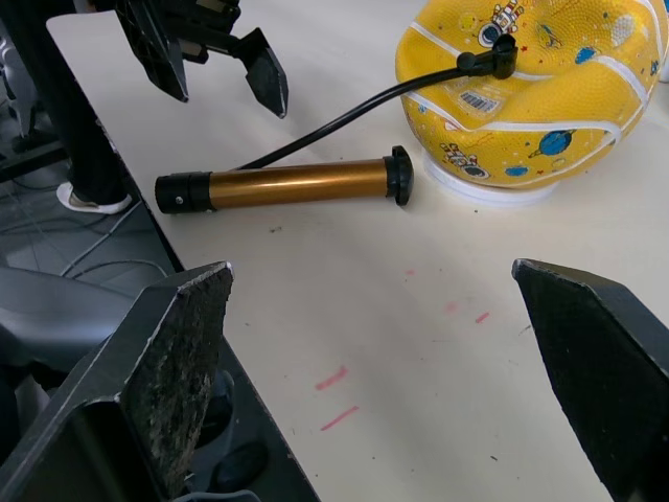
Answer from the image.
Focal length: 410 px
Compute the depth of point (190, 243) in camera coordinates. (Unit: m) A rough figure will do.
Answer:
0.30 m.
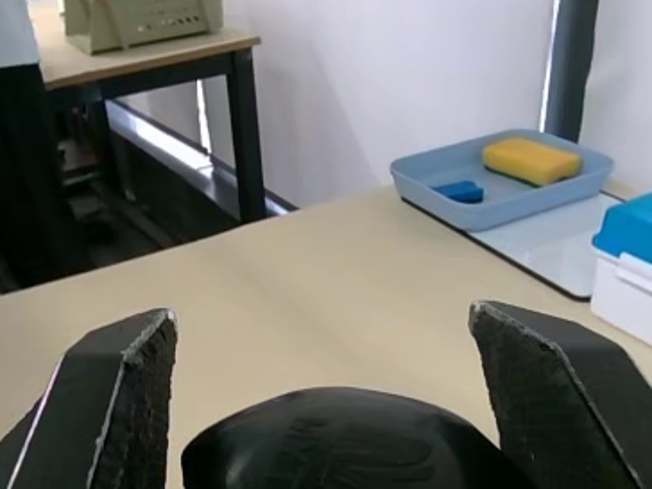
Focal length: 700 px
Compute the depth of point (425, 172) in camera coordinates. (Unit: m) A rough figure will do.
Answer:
0.89 m.
